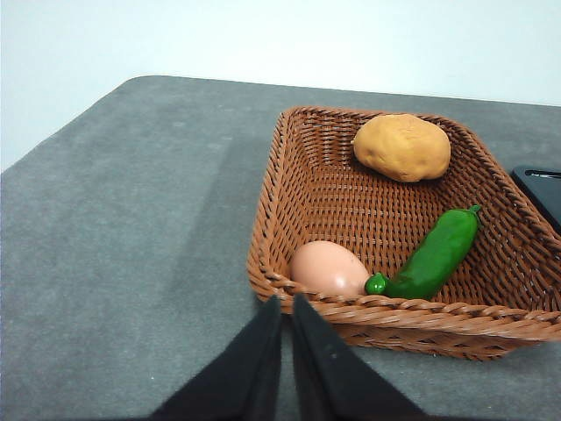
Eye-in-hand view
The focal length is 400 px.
Input: Is the orange-yellow fruit at pixel (402, 146) more in the foreground than the spot at (76, 107)? Reply YES or NO.
Output: YES
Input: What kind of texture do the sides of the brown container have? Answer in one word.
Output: Woven
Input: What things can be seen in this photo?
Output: Basket, yellow-orange item, pink egg-shaped item, long green item, dark-edged object, grey surface
Input: Work out how far the green pepper at pixel (434, 254) is from the orange-yellow fruit at pixel (402, 146). In millimeters, please. Just the number.
Output: 132
Input: Please estimate how far the egg at pixel (329, 268) lies from the wicker basket at pixel (289, 175). In millimeters, please. Just the number.
Output: 111
Input: Let me know how far beyond the green pepper at pixel (434, 254) the wicker basket at pixel (289, 175) sits along the viewing direction. In millimeters, please. Just the number.
Output: 55
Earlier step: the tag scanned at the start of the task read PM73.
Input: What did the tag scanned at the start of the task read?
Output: The tag read PM73.
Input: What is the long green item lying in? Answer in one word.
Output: Basket
